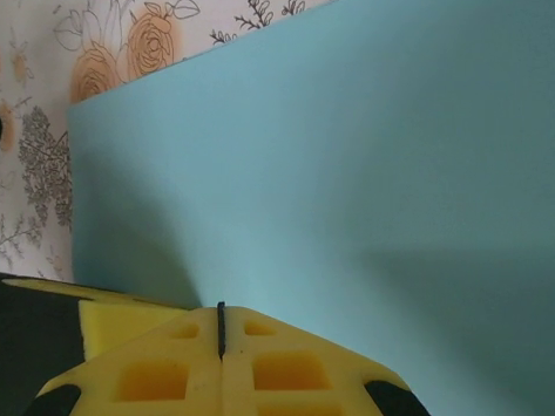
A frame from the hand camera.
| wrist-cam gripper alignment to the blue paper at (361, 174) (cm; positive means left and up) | -3, +2 |
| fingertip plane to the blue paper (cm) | 2 |
